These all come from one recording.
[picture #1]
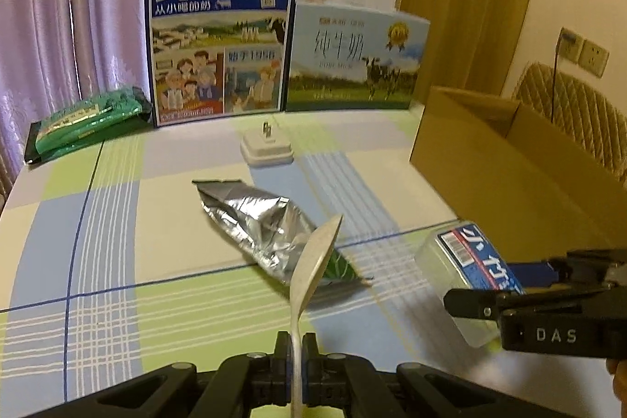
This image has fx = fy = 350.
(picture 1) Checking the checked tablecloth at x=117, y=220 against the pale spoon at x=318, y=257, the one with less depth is the pale spoon.
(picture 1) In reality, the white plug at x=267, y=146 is 68 millimetres wide.
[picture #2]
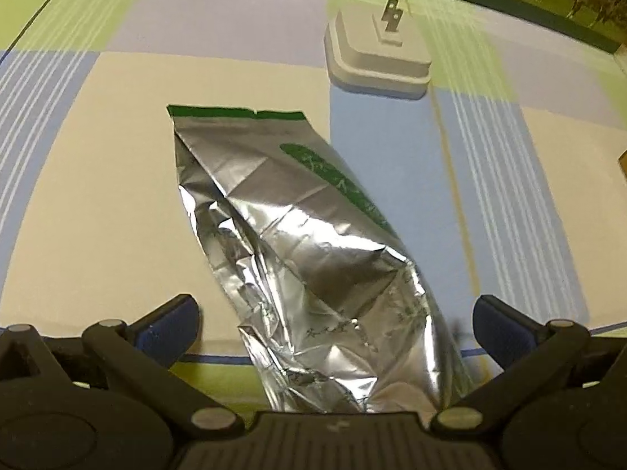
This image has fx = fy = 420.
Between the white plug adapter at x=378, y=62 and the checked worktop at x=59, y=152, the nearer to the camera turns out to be the checked worktop.
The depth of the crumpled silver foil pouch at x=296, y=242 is 138 millimetres.
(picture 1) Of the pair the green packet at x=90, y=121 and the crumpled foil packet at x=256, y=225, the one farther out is the green packet.
